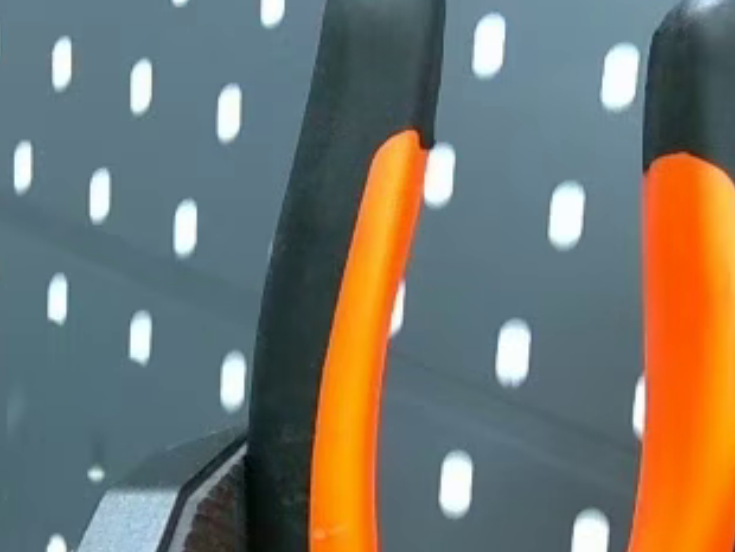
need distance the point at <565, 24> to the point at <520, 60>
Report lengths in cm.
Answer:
Around 0.9cm, point to point.
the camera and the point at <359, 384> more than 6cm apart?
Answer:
Yes
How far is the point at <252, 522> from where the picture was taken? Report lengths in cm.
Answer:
Somewhere near 8.5cm.
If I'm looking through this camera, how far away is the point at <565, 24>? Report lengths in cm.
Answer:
Maybe 15.5cm.
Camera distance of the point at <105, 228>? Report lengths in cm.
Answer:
Roughly 18.6cm.
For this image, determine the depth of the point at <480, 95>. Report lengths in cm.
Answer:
Depth: 15.9cm.
